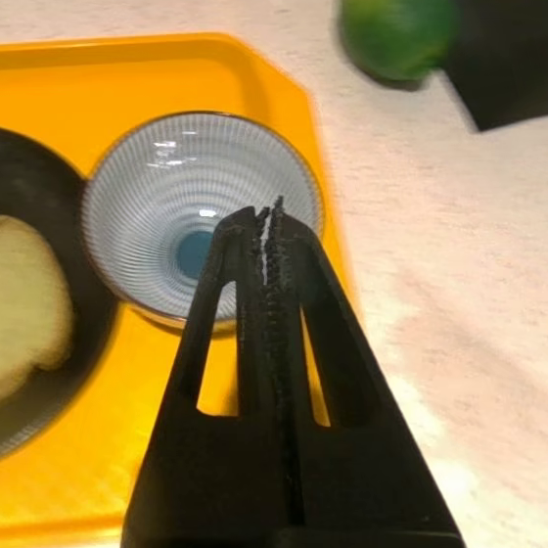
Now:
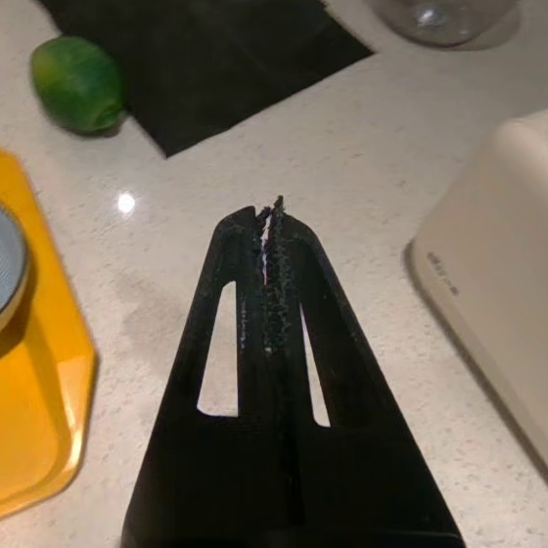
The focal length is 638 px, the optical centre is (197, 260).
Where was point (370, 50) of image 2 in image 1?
out of view
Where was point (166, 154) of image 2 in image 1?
[478, 127]
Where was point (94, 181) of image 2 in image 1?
[385, 141]
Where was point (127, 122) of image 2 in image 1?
[436, 76]
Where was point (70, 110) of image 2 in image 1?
[383, 49]
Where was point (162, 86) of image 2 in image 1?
[486, 39]
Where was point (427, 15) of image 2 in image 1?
out of view
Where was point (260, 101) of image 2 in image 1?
out of view
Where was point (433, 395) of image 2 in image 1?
out of view
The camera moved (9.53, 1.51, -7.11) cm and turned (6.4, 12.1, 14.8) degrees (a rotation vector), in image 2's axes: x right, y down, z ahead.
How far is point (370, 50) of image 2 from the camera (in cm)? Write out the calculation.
Same point in image 1: out of view, so can't triangulate
Depth by eye ≈ 61.4 cm
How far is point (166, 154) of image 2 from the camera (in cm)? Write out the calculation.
Same point in image 1: (478, 127)
Lens distortion: small
With the camera's turn undone = (478, 127) rotated by (-6.4, -12.1, -14.8) degrees = (296, 160)
Parallax in x = 296 − 166 = 130 px
Pixels from centre = 296 − 197 = 99 px
Depth = (focal length × move right − pixels from centre × move ahead) ÷ parallax = (638 × 9.53 − 99 × (-7.11)) ÷ 130 = (6080.14 − (-703.89)) ÷ 130 = 6784.03 ÷ 130 = 52.2 cm
